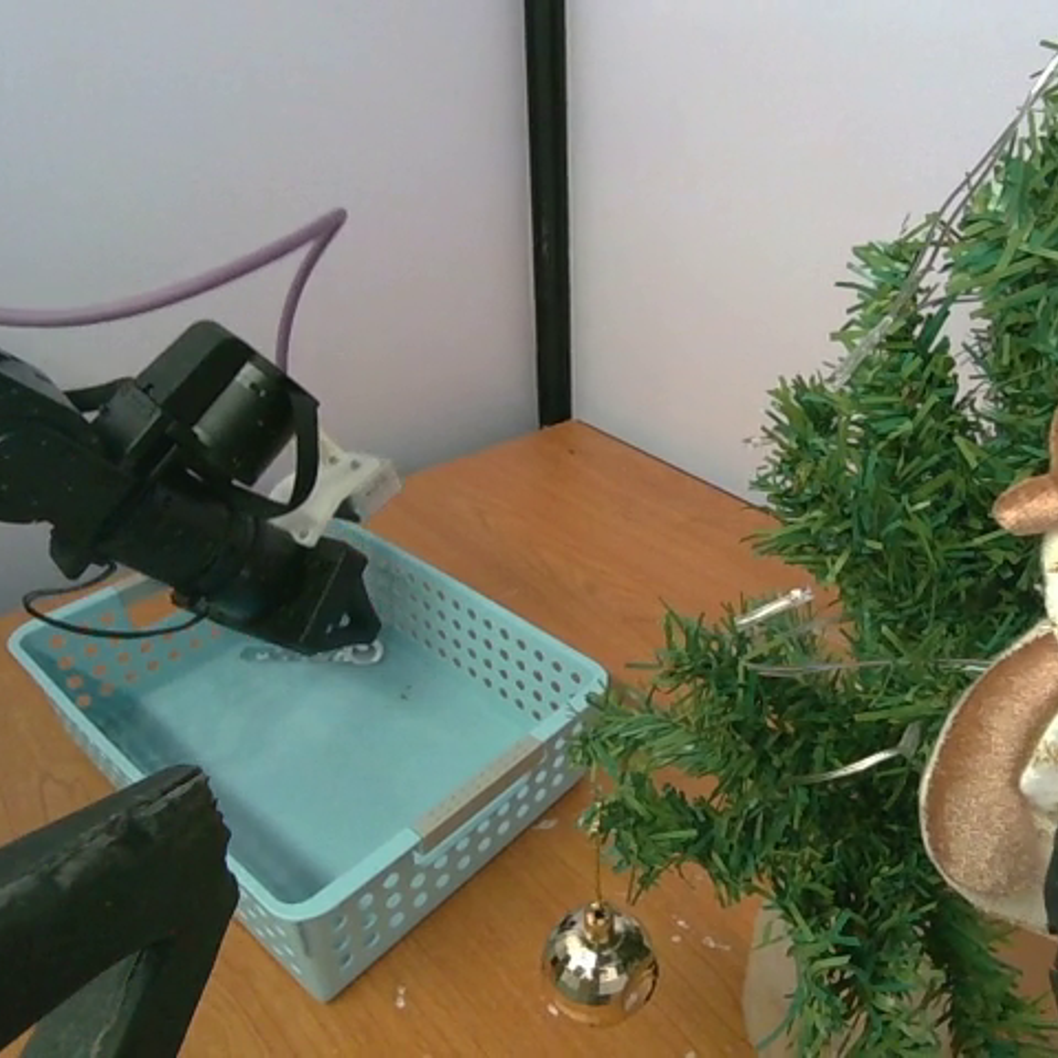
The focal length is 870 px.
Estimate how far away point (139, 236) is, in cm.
66.4
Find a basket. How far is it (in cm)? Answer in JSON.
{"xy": [373, 783], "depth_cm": 51.7}
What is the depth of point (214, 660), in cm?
60.4
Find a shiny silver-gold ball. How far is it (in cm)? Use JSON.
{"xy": [598, 957], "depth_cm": 27.9}
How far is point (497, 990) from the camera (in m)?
0.413
